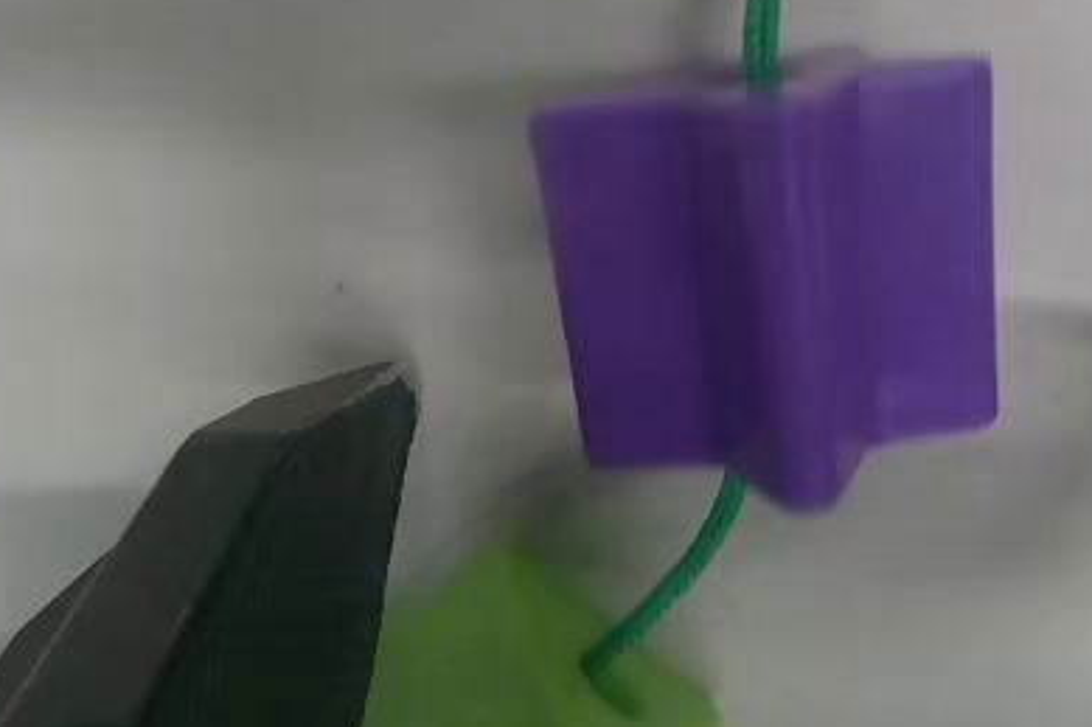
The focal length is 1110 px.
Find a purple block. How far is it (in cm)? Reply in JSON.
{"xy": [776, 259], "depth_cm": 7.8}
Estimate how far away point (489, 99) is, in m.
0.098
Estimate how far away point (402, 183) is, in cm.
10.0
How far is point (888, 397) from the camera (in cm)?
9.0
